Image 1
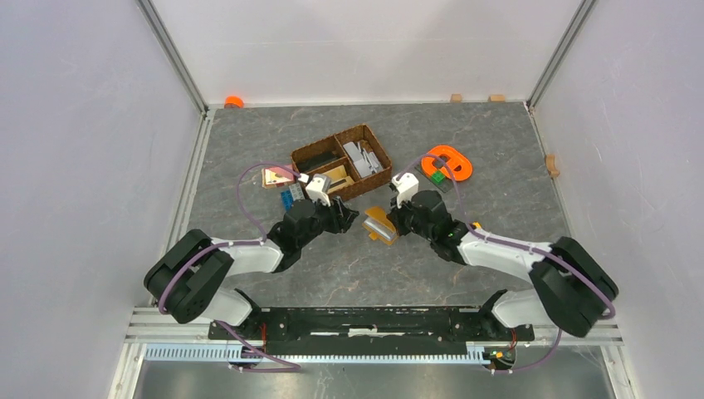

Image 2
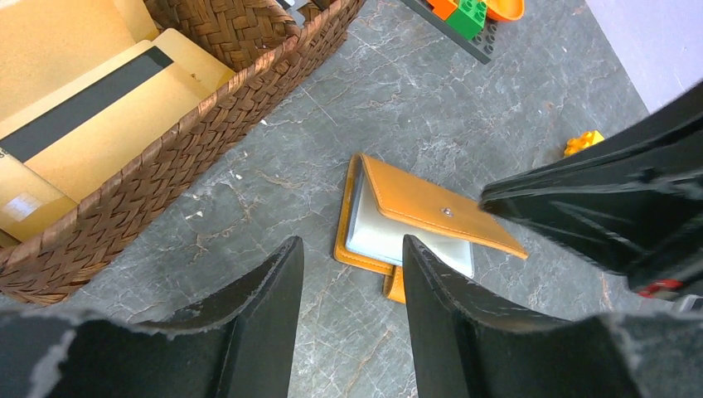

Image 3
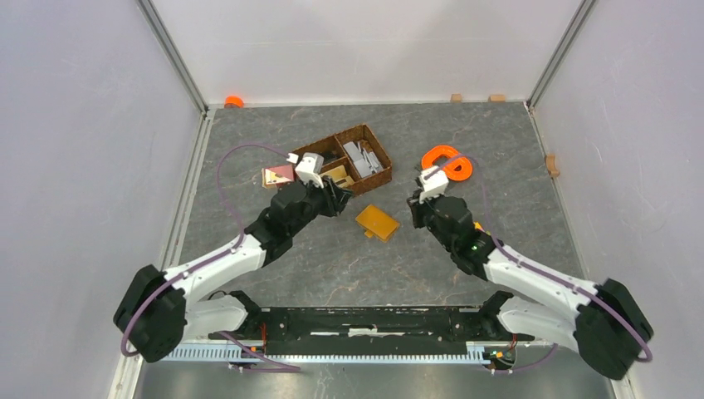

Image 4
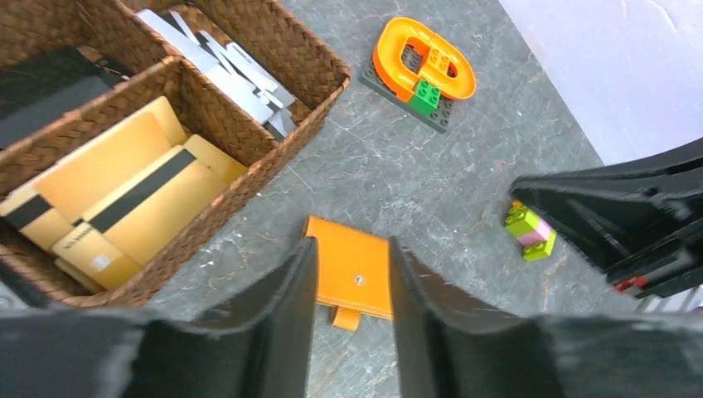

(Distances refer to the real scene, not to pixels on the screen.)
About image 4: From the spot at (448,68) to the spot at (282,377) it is 0.48m.
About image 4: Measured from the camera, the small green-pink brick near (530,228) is 0.42m away.
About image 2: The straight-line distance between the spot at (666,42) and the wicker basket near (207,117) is 0.68m.
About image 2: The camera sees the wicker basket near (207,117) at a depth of 0.15m.
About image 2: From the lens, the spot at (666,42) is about 0.53m away.
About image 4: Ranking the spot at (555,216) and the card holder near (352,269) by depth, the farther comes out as the card holder near (352,269).
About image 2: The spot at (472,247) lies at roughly 0.27m from the camera.
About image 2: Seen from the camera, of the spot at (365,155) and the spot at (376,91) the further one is the spot at (376,91).
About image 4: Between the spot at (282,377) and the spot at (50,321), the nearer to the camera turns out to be the spot at (50,321).
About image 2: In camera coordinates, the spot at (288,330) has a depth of 0.11m.
